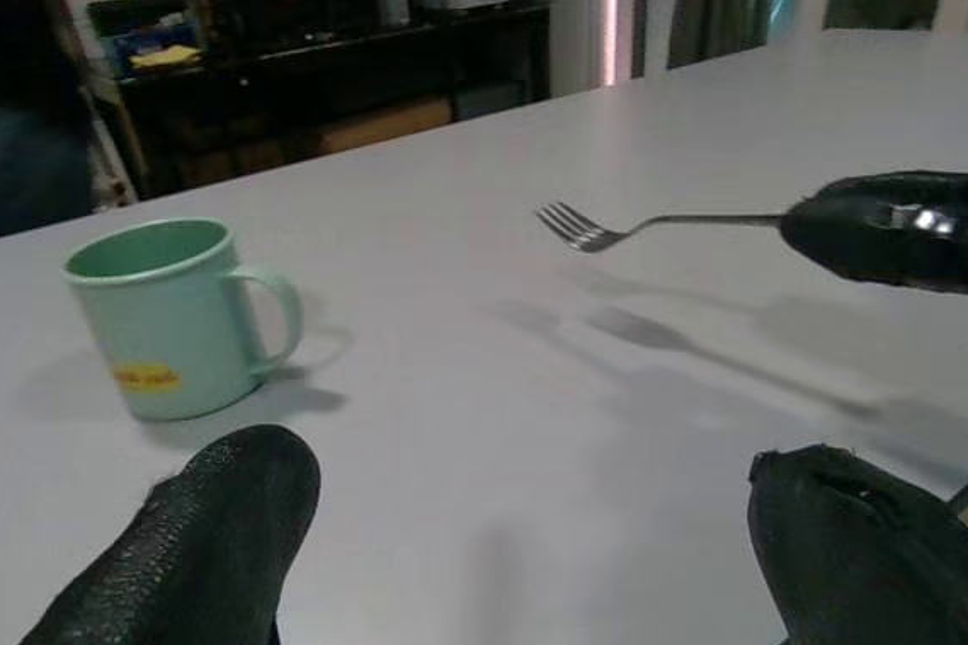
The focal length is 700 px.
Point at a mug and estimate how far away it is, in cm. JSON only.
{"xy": [159, 286], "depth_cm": 30.0}
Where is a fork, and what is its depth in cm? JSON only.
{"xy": [591, 244], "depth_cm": 43.8}
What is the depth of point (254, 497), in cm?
7.8
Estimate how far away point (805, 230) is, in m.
0.24
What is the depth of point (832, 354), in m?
0.34
